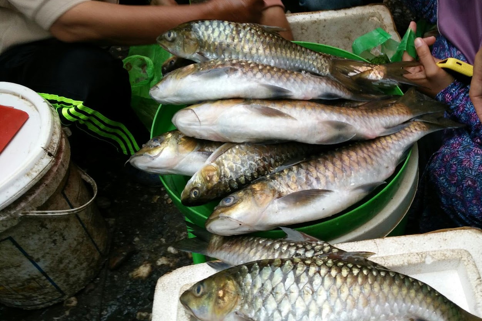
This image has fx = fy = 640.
[request] Which one's further back, the white styrofoam tray located at (x=342, y=24) or the fish located at (x=335, y=303)? Reply in plain English.
[reply] Of the white styrofoam tray located at (x=342, y=24) and the fish located at (x=335, y=303), the one farther from the camera is the white styrofoam tray.
[request] Find the depth of the green plastic bag located at (x=144, y=79). [inches] Reply in plain English.
[reply] The estimated depth of the green plastic bag located at (x=144, y=79) from the camera is 56.0 inches.
[request] Report the depth value at pixel (x=476, y=183). [inches] Reply in plain English.
[reply] The range from the camera to pixel (x=476, y=183) is 43.7 inches.
[request] Determine the distance from the fish located at (x=335, y=303) to the green plastic bag located at (x=144, y=79). [inches] Reply in plain English.
[reply] The distance from the fish located at (x=335, y=303) to the green plastic bag located at (x=144, y=79) is 32.5 inches.
[request] the depth at pixel (x=173, y=167)? [inches] Reply in plain English.
[reply] Pixel (x=173, y=167) appears at a camera distance of 38.9 inches.
[request] Could you estimate how far pixel (x=354, y=171) is from the camera? [inches] Reply in plain English.
[reply] From the viewpoint of this photo, pixel (x=354, y=171) is 38.2 inches away.
